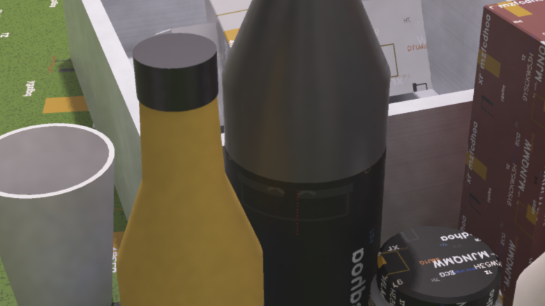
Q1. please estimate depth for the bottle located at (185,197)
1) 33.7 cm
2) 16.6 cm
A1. 1) 33.7 cm

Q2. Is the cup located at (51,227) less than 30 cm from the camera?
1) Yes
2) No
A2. 2) No

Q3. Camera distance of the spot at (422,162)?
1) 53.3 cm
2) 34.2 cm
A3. 1) 53.3 cm

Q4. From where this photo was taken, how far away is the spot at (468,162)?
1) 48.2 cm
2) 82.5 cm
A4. 1) 48.2 cm

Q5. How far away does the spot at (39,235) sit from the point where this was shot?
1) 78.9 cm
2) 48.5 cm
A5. 2) 48.5 cm

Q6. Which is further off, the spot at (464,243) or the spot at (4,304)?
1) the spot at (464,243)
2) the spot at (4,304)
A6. 2) the spot at (4,304)

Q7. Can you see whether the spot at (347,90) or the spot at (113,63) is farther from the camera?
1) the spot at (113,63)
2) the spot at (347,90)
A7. 1) the spot at (113,63)

